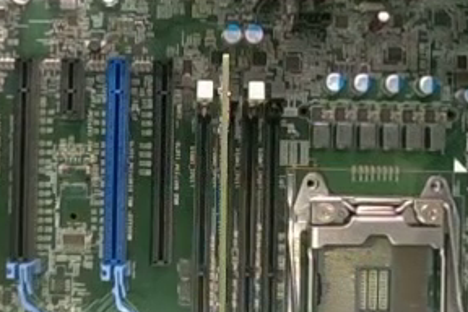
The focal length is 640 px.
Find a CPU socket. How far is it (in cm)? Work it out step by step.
Pixel: (376, 303)
Opposite edges: (290, 287), (460, 289)
Span in pixels = √((460 − 290)² + (289 − 287)²) = 170 px
Physical span ≈ 7.7 cm
Distance from the camera = focal length × physical span ÷ span in pixels = 640 × 7.7 ÷ 170 = 29.0 cm
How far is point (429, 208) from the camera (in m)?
0.285
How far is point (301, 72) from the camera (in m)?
0.290
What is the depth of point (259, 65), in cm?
29.0
